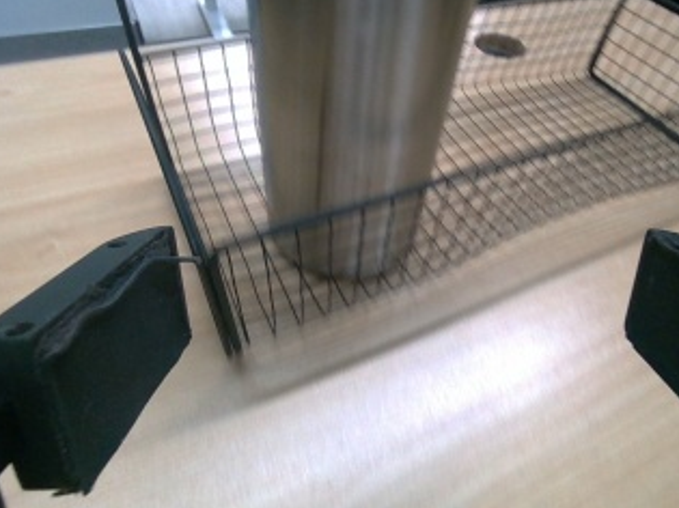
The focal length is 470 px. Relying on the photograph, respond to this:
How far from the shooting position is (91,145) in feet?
1.036

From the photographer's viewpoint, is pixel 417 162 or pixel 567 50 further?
pixel 567 50

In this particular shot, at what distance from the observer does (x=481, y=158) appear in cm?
31.5

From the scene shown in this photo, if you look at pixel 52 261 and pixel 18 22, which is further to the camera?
pixel 18 22

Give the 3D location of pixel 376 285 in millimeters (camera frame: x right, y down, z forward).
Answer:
(20, 16, 247)

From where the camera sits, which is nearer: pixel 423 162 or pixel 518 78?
pixel 423 162

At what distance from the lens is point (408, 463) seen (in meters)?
0.192

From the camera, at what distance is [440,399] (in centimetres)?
20.9

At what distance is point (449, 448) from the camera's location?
19.6cm

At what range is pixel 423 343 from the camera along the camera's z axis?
0.744ft

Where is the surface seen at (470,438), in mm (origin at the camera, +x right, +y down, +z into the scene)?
(57, 80, 198)

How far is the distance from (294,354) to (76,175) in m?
0.184

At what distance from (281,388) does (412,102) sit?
0.135 meters

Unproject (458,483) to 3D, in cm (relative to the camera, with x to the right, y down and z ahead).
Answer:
(4.9, 9.4, 18.7)

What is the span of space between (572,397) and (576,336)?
0.034 m

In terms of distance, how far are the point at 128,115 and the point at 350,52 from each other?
0.234m

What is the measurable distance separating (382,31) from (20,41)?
66.57 inches

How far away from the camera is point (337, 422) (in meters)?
0.203

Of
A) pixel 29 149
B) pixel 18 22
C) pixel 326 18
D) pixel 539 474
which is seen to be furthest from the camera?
pixel 18 22

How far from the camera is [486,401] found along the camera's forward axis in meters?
0.208

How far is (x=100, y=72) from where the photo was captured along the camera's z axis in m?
0.370

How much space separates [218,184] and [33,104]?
0.162m

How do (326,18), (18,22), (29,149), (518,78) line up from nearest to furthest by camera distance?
(326,18) → (29,149) → (518,78) → (18,22)
